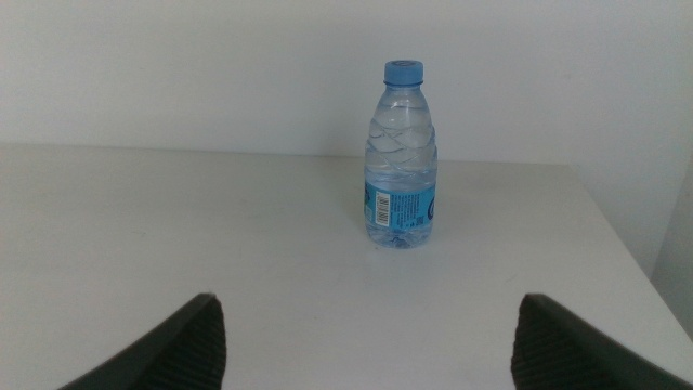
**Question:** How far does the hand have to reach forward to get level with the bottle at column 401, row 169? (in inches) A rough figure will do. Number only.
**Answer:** 12

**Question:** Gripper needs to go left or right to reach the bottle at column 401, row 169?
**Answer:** right

